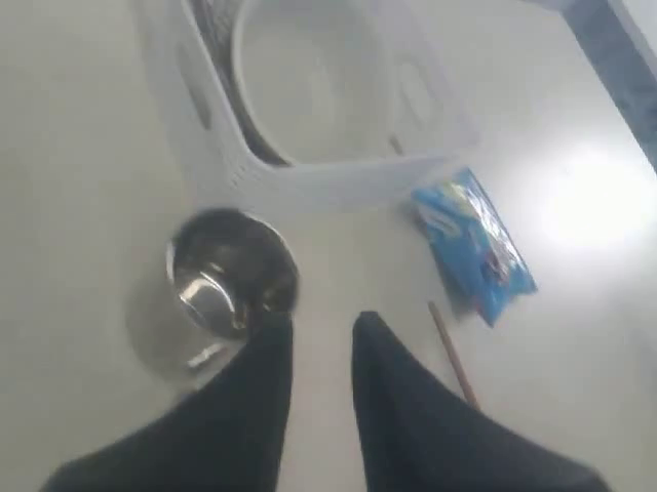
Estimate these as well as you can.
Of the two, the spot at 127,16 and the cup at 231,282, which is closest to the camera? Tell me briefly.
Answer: The cup at 231,282, I think.
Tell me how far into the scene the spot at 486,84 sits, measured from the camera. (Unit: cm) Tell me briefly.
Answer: Depth: 66.1 cm.
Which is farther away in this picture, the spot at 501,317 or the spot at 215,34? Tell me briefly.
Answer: It would be the spot at 501,317.
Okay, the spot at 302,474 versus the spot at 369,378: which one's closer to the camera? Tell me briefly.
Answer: The spot at 369,378, it seems.
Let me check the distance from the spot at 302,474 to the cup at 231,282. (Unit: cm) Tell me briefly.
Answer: Approximately 12.2 cm.
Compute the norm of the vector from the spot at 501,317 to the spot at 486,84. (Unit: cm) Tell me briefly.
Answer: approx 33.6 cm
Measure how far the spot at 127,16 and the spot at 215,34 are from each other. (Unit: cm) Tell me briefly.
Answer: I get 14.7 cm.
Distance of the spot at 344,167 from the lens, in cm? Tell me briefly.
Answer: Approximately 29.1 cm.
